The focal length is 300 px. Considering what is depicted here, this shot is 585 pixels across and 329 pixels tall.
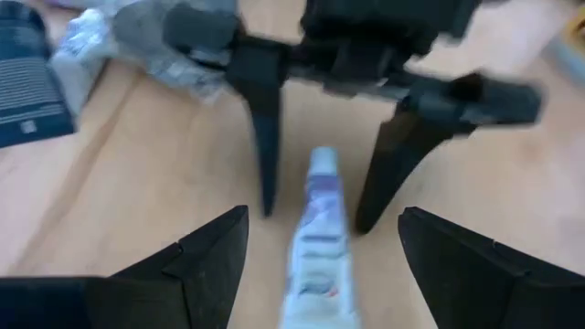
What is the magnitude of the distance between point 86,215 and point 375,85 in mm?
165

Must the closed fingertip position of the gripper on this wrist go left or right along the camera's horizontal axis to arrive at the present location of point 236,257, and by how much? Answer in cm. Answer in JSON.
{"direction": "left", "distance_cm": 2.9}

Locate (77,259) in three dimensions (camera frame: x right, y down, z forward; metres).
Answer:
(-0.104, 0.044, 0.142)

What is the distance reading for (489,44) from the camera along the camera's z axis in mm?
313

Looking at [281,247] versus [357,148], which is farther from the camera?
[357,148]

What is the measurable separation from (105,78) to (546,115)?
1.167 ft

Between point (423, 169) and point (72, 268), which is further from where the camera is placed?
point (423, 169)

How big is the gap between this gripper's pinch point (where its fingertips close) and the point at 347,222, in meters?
0.069

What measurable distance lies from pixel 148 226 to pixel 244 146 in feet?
0.239

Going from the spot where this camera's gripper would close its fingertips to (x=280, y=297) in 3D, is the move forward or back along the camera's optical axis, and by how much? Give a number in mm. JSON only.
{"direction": "forward", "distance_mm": 36}

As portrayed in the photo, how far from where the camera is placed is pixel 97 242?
14.7 centimetres

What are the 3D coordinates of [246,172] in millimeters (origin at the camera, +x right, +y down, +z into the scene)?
(-30, 3, 183)

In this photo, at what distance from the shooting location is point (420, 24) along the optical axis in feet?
0.324

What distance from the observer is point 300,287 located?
13.3 centimetres

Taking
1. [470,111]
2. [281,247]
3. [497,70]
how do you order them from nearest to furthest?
[470,111] → [281,247] → [497,70]

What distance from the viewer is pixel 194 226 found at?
159mm

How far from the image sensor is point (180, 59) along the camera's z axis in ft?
0.659

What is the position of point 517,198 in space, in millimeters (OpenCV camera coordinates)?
(151, 21, 201)

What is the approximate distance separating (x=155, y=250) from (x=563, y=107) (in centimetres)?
34.8

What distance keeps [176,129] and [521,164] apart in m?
0.247

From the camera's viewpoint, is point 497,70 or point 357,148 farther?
point 497,70

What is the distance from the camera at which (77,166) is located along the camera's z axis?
16.9 cm

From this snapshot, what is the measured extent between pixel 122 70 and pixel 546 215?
1.018 feet

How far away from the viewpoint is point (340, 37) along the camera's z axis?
0.458 feet

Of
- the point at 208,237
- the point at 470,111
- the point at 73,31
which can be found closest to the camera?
the point at 208,237

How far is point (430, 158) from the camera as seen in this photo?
0.210 meters

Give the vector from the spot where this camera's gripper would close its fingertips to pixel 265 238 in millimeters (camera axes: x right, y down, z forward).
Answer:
(-27, 20, 52)
